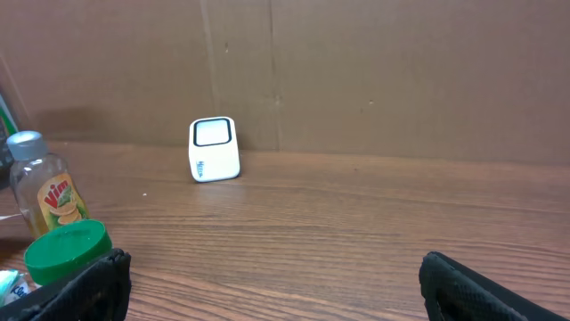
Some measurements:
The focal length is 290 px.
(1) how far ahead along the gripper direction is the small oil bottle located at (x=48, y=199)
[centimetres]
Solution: 21.1 cm ahead.
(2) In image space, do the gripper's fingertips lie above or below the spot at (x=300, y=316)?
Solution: The gripper's fingertips appear above the spot at (x=300, y=316) in the photo.
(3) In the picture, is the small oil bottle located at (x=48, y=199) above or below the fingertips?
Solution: In the picture, the small oil bottle located at (x=48, y=199) is above the fingertips.
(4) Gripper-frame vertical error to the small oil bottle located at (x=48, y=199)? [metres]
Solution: You'd move 0.110 m down.
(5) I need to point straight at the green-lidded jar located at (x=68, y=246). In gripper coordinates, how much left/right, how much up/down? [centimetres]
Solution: Move 20.1 cm left and 11.4 cm down.
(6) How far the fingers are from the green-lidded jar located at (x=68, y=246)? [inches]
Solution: 10.6 in from the fingertips.
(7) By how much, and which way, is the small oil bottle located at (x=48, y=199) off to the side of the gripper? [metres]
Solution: About 0.274 m left, I think.
